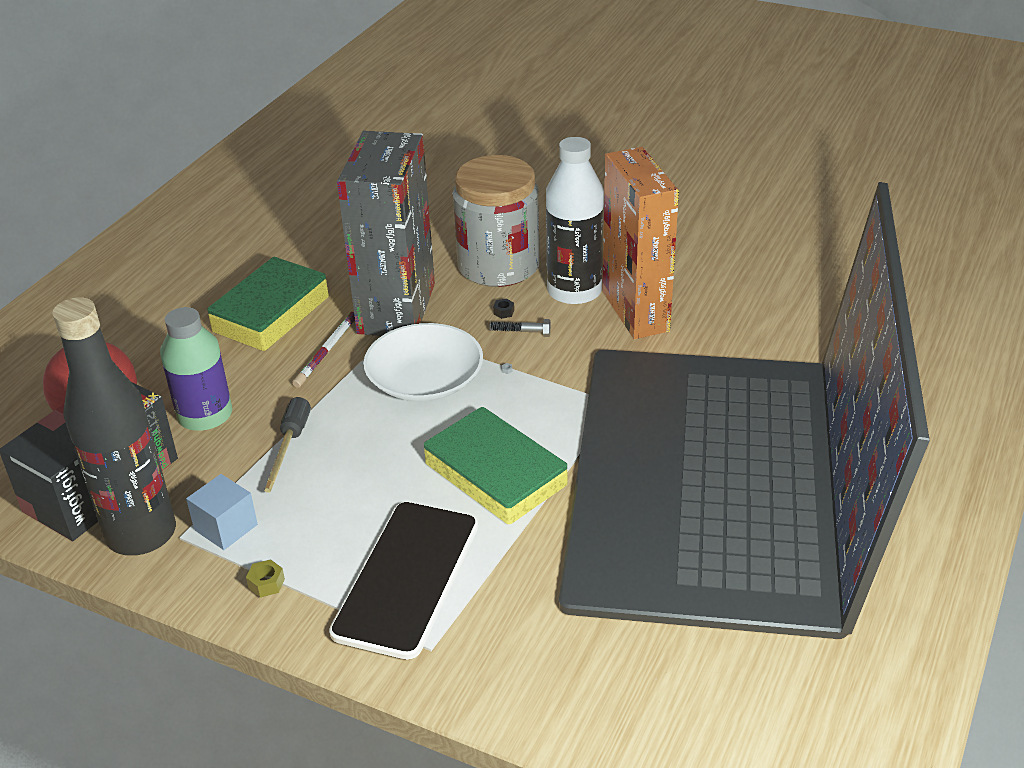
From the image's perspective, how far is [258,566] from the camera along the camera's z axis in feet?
3.39

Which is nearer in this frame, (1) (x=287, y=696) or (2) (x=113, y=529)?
(2) (x=113, y=529)

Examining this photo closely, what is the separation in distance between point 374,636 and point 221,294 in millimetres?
512

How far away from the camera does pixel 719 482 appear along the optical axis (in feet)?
3.60

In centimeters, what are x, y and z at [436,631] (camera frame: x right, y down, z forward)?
(-5.8, 19.1, 99.4)

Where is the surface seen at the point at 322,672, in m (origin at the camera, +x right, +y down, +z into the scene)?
(-0.143, 0.217, 0.970)

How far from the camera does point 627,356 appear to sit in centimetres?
123.6

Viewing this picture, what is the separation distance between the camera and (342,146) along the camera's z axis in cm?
159.3

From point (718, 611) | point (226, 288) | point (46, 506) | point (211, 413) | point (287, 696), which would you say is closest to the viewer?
point (718, 611)

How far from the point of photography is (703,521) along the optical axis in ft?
3.49

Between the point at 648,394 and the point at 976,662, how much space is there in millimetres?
376

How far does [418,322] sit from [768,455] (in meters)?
0.38

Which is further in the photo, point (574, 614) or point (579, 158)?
point (579, 158)

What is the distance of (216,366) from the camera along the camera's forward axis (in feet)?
3.81

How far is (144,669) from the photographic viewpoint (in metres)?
2.05

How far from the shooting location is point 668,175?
4.979 ft

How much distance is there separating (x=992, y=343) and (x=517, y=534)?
52.5 cm
